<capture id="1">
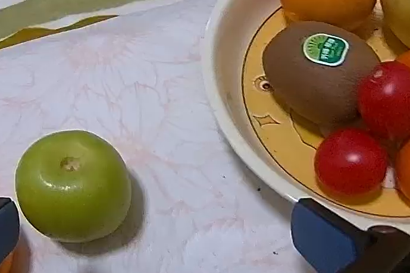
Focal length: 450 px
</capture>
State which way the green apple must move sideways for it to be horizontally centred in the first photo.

Right.

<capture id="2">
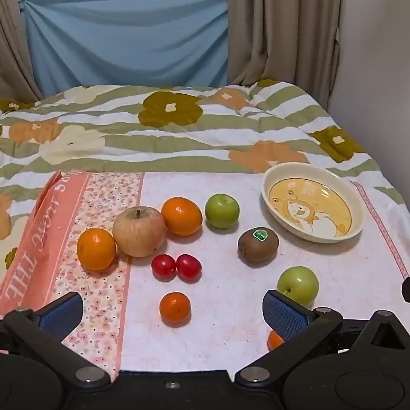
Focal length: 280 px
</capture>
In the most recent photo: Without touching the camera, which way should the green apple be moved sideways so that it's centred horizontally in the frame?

Left.

